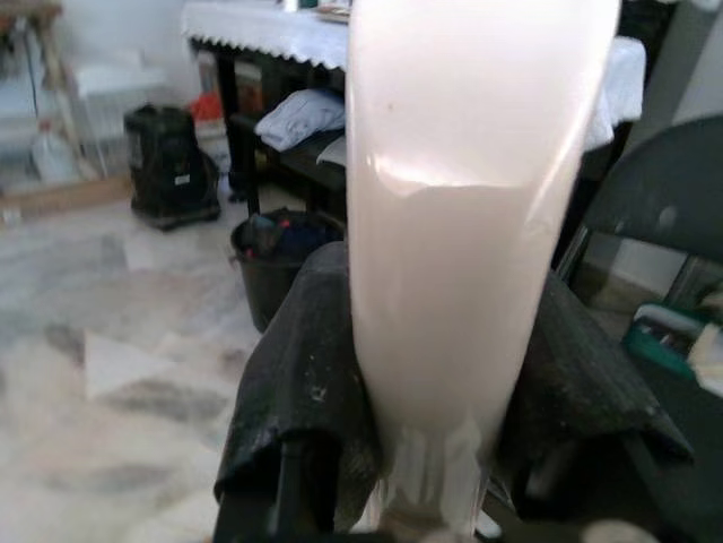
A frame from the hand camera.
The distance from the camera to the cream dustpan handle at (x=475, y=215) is sixty-eight millimetres.
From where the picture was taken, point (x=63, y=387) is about one thousand sixty-five millimetres away.
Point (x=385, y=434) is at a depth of sixty-four millimetres.
